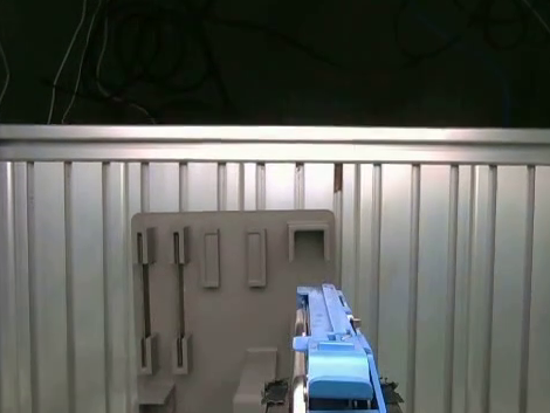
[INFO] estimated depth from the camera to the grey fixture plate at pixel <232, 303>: 0.47 m.
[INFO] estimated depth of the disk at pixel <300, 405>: 0.13 m.
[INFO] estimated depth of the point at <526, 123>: 1.27 m.
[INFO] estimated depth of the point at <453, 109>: 1.28 m.
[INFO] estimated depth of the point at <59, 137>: 0.48 m.
